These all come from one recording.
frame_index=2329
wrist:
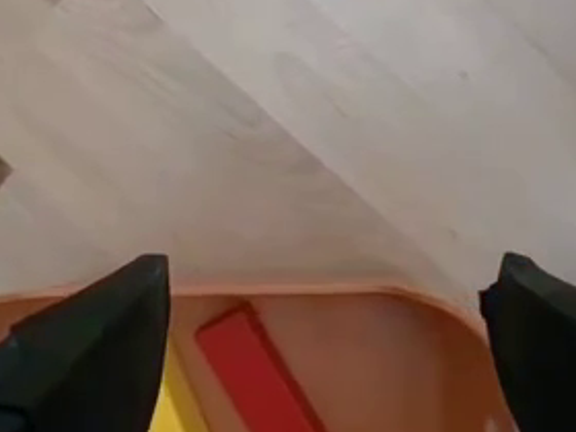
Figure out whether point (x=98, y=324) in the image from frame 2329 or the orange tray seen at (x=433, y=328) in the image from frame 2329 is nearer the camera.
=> point (x=98, y=324) in the image from frame 2329
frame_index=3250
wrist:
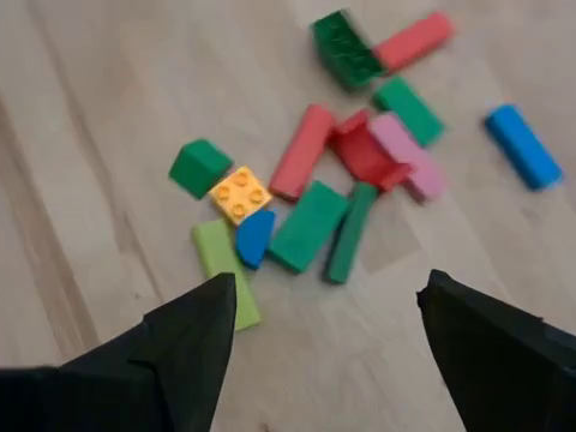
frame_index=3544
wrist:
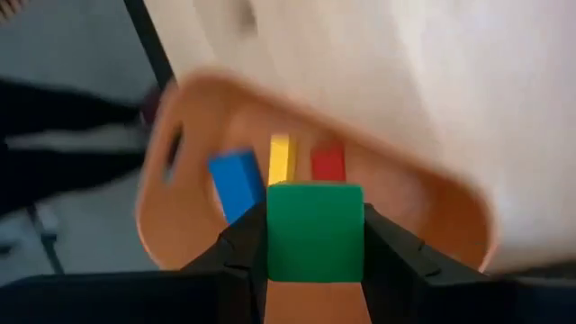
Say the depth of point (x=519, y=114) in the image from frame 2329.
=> approx. 274 mm
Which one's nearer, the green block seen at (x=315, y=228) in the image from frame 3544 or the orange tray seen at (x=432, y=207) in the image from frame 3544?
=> the green block
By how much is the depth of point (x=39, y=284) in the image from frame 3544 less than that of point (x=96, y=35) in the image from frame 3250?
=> 274 mm
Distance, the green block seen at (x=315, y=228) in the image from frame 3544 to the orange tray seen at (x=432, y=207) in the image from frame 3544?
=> approx. 169 mm
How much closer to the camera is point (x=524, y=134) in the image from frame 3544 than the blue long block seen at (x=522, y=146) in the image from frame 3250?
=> 112 mm
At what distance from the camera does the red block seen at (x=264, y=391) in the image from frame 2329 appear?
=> approx. 285 mm
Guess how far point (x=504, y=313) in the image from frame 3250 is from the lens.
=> approx. 79 mm
